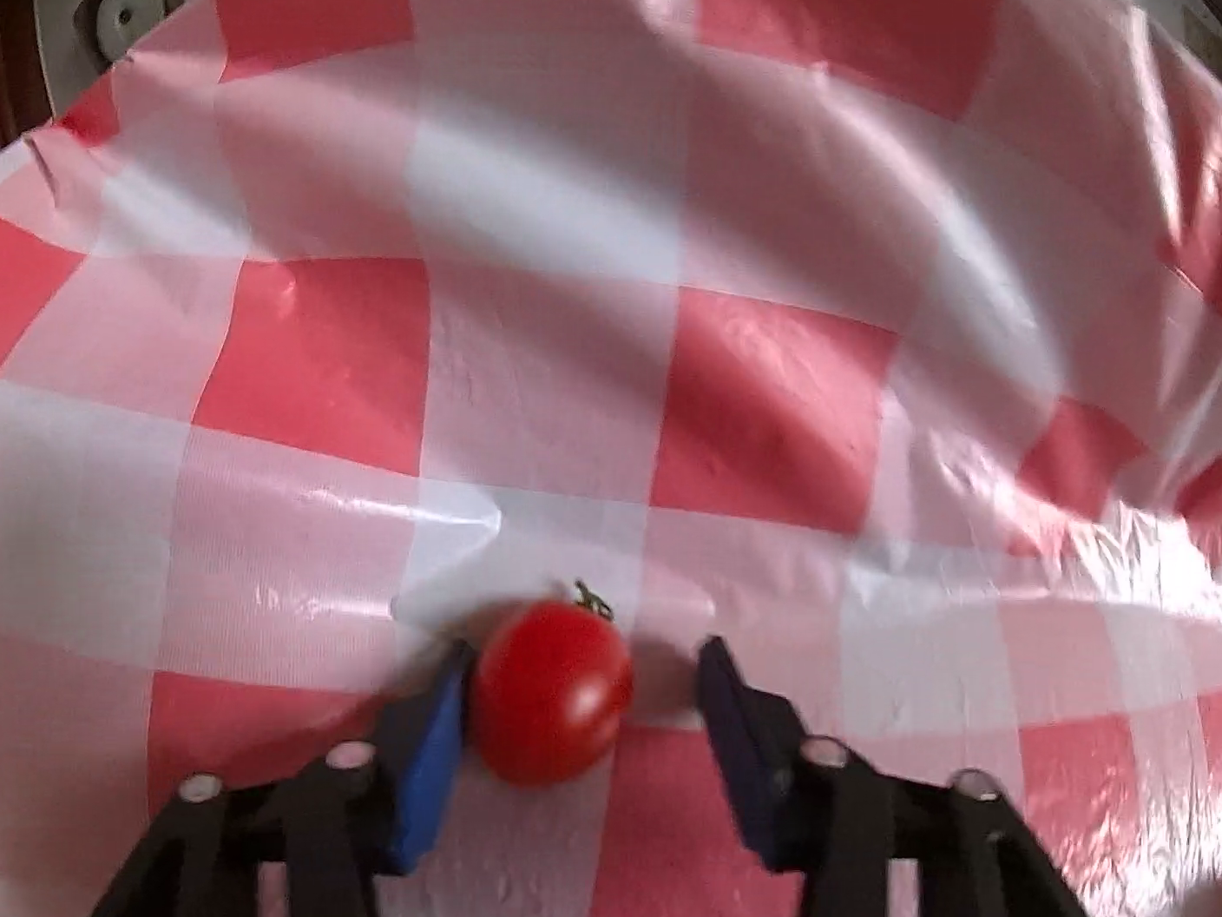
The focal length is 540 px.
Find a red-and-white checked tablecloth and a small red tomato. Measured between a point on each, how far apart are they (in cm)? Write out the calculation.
Red-and-white checked tablecloth: at (749, 401), depth ≈ 12.7 cm
Small red tomato: at (554, 705), depth ≈ 10.3 cm
Difference in the image plane ≈ 8.2 cm
Depth difference = 12.7 - 10.3 = 2.4 cm
Straight-line distance = sqrt(difference in the image plane^2 + depth difference^2) = sqrt(8.2^2 + 2.4^2) = 8.5 cm
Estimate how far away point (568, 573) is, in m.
0.145
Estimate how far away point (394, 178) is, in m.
0.102
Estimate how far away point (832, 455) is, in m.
0.132
